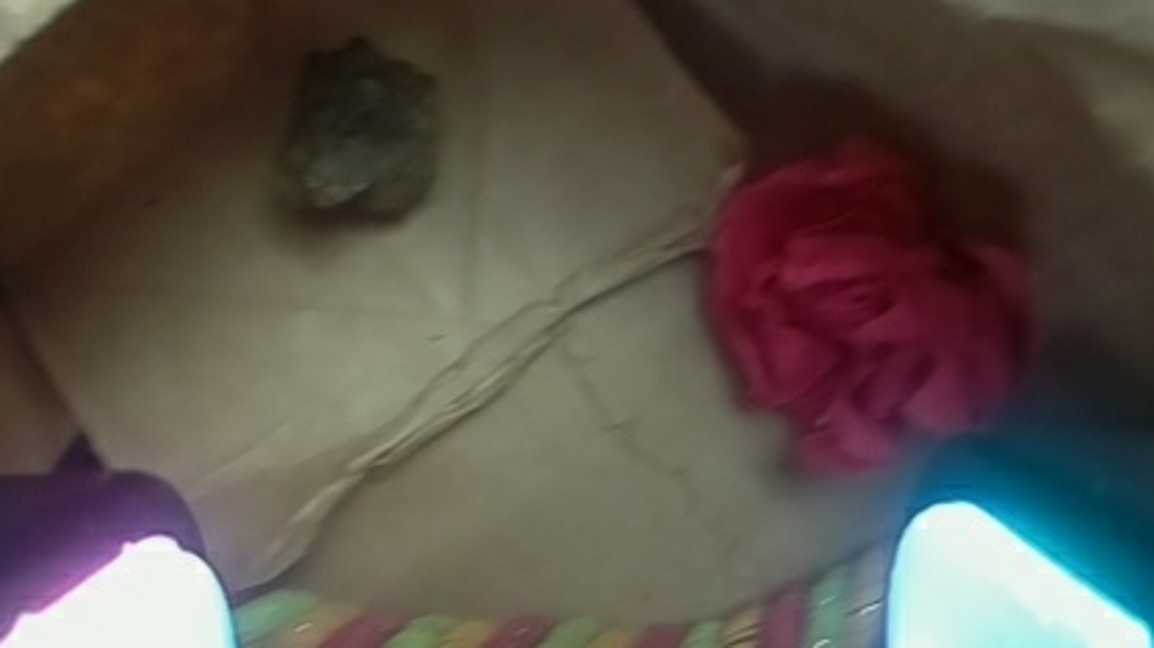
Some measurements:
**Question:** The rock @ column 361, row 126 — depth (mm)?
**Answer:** It's roughly 189 mm from the lens.

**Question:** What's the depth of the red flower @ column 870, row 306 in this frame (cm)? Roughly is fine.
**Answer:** 17 cm from the camera.

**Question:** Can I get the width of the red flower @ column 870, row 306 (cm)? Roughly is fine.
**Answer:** That'd be about 6 cm.

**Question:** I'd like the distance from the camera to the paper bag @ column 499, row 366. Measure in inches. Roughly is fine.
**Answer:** Around 8 in.

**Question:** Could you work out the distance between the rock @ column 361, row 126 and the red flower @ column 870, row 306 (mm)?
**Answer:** approx 105 mm

